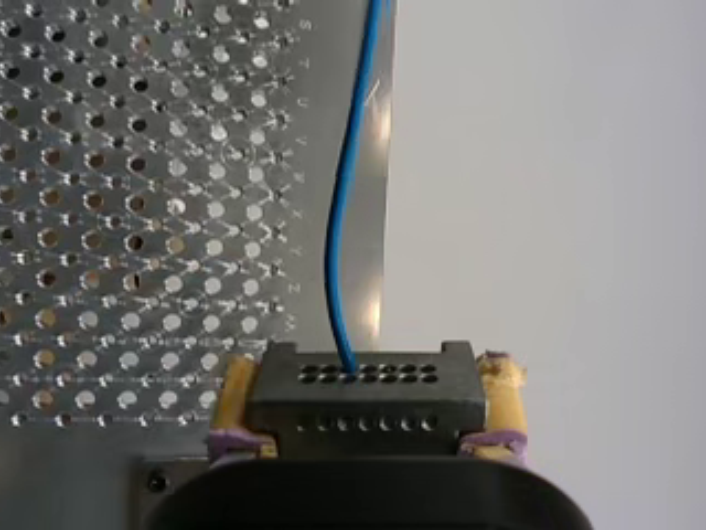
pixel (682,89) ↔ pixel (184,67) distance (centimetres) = 101.1
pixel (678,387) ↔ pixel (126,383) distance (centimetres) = 103.9
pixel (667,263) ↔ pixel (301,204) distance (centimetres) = 93.6
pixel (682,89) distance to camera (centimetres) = 111.3
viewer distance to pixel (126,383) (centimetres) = 34.6
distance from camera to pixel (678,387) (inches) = 44.3
